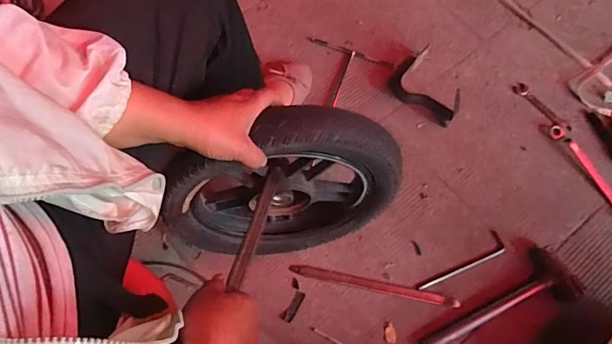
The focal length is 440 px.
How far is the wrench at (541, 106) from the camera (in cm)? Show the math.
Opposite edges: (515, 85), (571, 130)
Real size parallel to the image plane ≈ 14.9 cm
Size in the image = √((571 - 515)² + (130 - 85)²) = 72 px
Distance from the camera = focal length × real size / size in the image = 440 × 14.9 / 72 = 91.1 cm
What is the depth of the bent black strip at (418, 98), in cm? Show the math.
Opposite edges: (404, 59), (448, 125)
Real size parallel to the image plane ≈ 16.2 cm
Size in the image = √((448 - 404)² + (125 - 59)²) = 79 px
Distance from the camera = focal length × real size / size in the image = 440 × 16.2 / 79 = 90.2 cm
